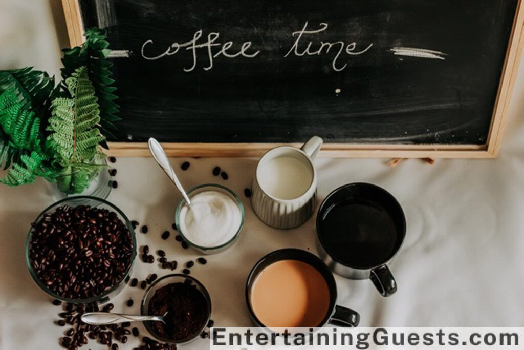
Question: Tell me how far it is between the glass bowl of sugar at 210,218 and the black mug at 318,265. [centimeters] Just the number.
Answer: 12.8

Question: Do you know how wide the glass bowl of sugar at 210,218 is, in centimeters? Just the number.
Answer: 7.5

Question: Could you tell me whether the ceramic milk pitcher at 286,185 would fit into a gap 10 cm wide? Answer yes or no.
Answer: Yes.

Question: Confirm or deny: the black mug at 318,265 is wider than 16 cm. Answer yes or no.
Answer: No.

Question: Please tell me how long the ceramic milk pitcher at 286,185 is. [centimeters] Just the number.
Answer: 10.8

Question: Measure longest side of the black mug at 318,265. [centimeters] Just the number.
Answer: 12.3

Question: What's the depth to the ceramic milk pitcher at 286,185, in centimeters? Just the number.
Answer: 106.0

